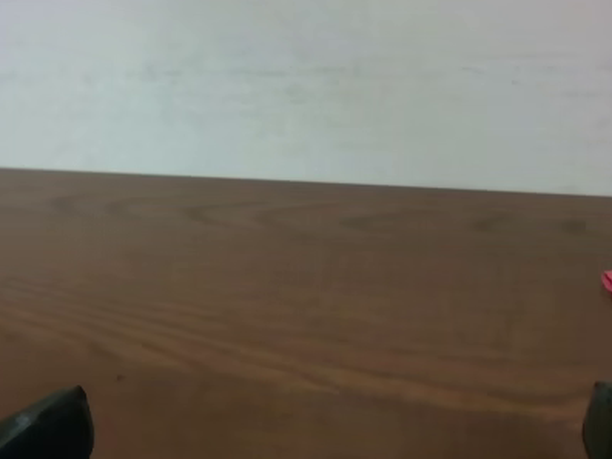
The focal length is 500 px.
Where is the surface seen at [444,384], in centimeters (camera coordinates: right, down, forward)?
(9.3, 10.4, 32.7)

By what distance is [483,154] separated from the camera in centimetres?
57.5

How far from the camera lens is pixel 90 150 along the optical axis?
0.762 meters

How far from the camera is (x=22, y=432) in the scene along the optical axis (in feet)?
0.259

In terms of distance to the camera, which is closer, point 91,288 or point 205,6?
point 91,288

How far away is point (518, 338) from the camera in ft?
1.179

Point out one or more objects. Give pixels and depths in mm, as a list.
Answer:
- pale wall [339, 60]: 581 mm

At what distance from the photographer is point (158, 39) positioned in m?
0.643

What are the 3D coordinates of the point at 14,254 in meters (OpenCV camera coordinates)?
(-0.309, 0.027, 0.548)

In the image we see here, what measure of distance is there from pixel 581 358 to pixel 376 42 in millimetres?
390

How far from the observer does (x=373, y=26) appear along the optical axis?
0.552 m

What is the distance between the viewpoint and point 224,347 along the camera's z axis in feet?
1.253

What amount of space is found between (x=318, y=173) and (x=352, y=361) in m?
0.345

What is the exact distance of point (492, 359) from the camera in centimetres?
34.3

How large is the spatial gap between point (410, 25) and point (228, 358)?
0.397m

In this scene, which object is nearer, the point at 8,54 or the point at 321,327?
the point at 321,327

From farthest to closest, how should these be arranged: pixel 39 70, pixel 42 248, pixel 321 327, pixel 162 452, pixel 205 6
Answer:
pixel 39 70
pixel 205 6
pixel 42 248
pixel 321 327
pixel 162 452

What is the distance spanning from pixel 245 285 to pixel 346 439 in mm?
191
